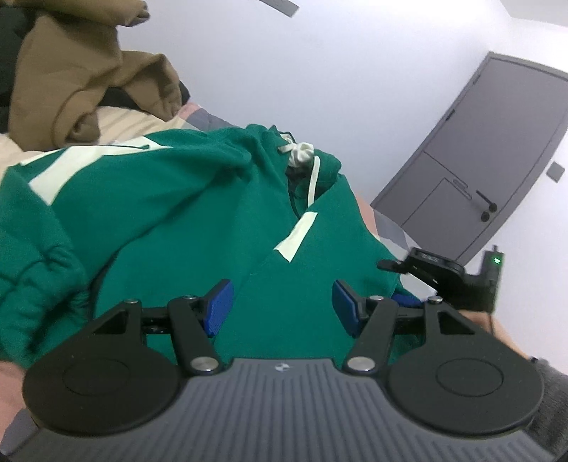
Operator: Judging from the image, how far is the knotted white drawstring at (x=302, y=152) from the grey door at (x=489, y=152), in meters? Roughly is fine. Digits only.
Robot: 1.39
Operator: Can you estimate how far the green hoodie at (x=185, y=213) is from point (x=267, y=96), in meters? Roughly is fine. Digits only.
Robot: 1.42
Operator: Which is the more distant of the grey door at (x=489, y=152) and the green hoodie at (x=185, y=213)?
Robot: grey door
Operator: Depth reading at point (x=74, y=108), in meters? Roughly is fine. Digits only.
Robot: 0.24
